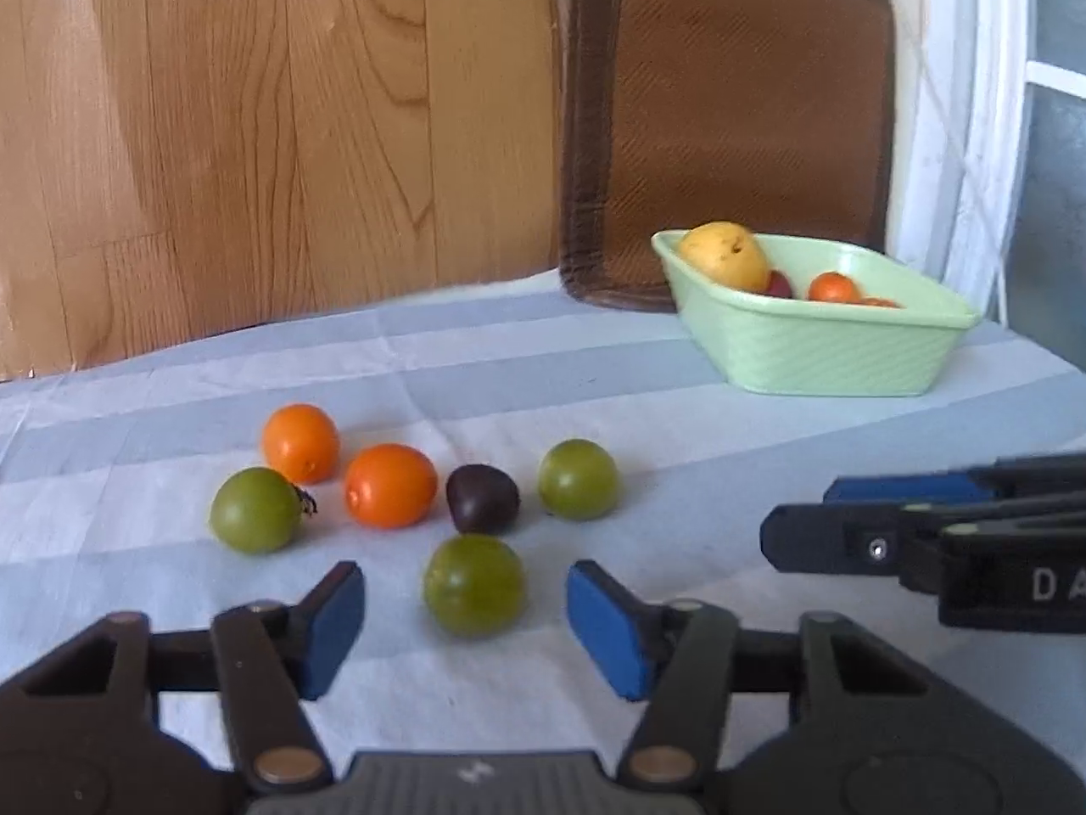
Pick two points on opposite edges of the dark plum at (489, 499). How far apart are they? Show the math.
Physical span: about 2.5 cm
Endpoints: (445, 497), (521, 502)
Span in the image = sqrt((521 - 445)^2 + (502 - 497)^2) = 76 px
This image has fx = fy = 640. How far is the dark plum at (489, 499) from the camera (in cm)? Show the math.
Depth = focal length * physical span / span in the image = 640 * 2.5 / 76 = 21.1 cm
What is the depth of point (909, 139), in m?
0.513
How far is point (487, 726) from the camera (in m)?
0.150
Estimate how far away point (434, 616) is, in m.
0.171
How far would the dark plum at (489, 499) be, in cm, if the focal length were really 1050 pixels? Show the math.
Depth = focal length * physical span / span in the image = 1050 * 2.5 / 76 = 34.5 cm
